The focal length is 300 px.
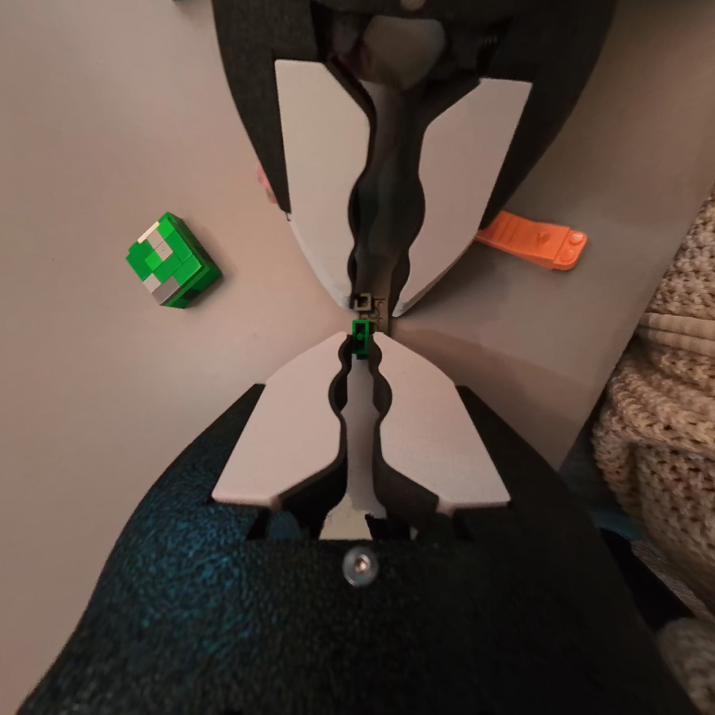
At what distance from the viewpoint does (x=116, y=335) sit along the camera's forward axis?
17.9cm

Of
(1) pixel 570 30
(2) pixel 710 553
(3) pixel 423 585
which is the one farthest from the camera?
(2) pixel 710 553

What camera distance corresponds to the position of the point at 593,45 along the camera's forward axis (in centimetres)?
7.2

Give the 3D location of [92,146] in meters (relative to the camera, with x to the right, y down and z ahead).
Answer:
(-0.154, -0.123, 0.174)

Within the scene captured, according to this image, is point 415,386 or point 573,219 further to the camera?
point 573,219

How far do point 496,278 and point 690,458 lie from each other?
122 mm

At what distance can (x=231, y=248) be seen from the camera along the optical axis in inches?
6.58

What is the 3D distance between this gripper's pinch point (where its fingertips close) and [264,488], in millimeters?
90

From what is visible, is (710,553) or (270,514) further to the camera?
(710,553)

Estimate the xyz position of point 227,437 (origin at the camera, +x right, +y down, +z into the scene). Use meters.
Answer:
(-0.033, 0.021, 0.077)

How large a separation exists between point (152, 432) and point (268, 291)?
110 millimetres

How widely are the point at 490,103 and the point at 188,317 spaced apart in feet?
0.552

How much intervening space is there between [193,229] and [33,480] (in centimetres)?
19.1

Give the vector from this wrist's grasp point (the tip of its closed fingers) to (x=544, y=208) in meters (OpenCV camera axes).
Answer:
(0.090, -0.063, 0.001)

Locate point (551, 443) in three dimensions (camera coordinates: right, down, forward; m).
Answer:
(0.097, 0.043, 0.150)

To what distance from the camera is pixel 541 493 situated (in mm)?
65

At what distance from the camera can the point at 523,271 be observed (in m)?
0.148

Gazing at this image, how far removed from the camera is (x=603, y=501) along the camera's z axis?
23.6 centimetres

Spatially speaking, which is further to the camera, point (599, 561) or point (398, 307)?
point (398, 307)

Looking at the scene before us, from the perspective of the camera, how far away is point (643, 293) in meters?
0.141

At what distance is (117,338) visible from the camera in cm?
17.9

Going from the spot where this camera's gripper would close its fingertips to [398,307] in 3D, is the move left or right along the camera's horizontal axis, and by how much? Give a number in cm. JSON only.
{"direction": "right", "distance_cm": 1.9}

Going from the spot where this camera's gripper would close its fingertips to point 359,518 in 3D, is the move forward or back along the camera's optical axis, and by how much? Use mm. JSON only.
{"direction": "forward", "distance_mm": 22}

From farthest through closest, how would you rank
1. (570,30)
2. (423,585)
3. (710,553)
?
(710,553)
(570,30)
(423,585)

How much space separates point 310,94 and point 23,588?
32.7 cm

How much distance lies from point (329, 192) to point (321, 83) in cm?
2.7

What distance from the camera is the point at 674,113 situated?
13.5 centimetres
